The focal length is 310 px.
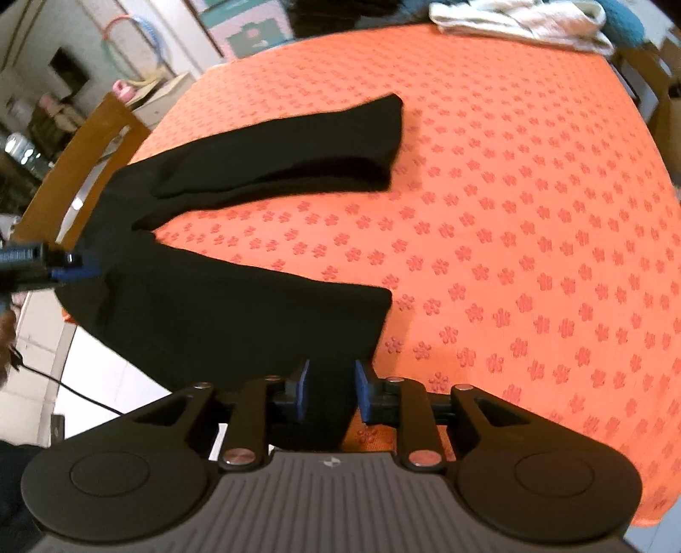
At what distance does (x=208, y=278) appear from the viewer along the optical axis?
26.2 centimetres

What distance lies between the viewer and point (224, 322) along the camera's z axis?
23.8 centimetres

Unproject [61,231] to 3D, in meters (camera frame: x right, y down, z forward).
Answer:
(-0.583, -0.144, 0.498)

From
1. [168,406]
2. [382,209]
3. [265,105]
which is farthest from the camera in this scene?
[265,105]

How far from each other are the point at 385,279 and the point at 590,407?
0.558 feet

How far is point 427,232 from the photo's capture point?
228mm

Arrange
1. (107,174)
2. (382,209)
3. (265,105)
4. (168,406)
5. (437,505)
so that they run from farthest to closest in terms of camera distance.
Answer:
(107,174) → (265,105) → (382,209) → (168,406) → (437,505)

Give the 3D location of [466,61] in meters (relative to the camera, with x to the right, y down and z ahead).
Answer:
(0.182, -0.313, 0.306)

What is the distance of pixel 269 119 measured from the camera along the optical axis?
0.37 meters

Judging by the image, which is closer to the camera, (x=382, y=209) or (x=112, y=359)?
(x=382, y=209)

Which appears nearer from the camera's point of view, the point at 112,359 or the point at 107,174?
the point at 107,174

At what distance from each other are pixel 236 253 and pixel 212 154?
7.13 inches

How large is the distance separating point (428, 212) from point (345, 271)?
81mm

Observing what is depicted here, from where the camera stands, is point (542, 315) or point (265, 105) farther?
point (265, 105)

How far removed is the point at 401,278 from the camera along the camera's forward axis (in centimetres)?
21.9

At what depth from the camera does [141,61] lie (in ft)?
7.39

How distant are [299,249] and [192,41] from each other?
3446mm

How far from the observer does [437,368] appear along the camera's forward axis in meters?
0.18

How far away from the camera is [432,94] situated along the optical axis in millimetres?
293

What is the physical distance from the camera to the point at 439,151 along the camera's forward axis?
25.8cm

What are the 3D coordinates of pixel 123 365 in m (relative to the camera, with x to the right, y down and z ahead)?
(-1.076, 0.357, 1.381)

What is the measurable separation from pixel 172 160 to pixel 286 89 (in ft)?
0.66

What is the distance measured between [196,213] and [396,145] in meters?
0.23
